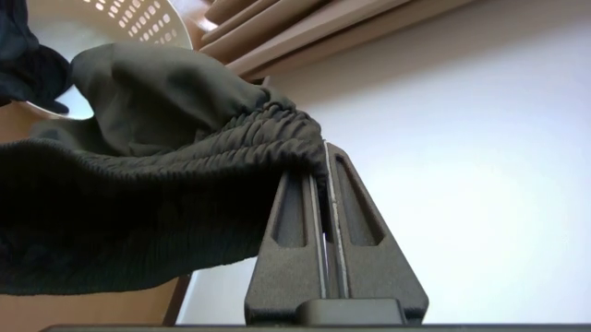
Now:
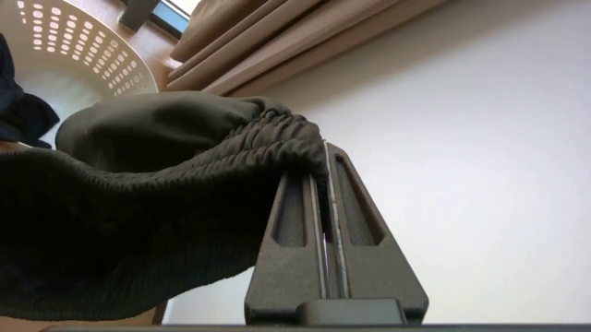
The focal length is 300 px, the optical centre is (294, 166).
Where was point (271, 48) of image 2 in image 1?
[312, 17]
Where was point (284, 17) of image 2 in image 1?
out of view
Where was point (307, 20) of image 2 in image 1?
out of view
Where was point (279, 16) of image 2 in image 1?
out of view
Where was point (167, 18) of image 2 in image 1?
out of view
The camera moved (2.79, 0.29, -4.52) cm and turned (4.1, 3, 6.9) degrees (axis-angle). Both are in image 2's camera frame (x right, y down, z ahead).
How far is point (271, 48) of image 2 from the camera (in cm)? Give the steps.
In image 1: (312, 17)
Lens distortion: small
Corrected for the turn = (312, 17) rotated by (-4.1, -3, -6.9) degrees = (280, 43)
Disparity in x = 280 - 271 = 9 px, too small to triangulate
Depth by eye ~ 81.2 cm
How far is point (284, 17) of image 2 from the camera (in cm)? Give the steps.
In image 1: out of view, so can't triangulate
Depth by eye ~ 74.1 cm
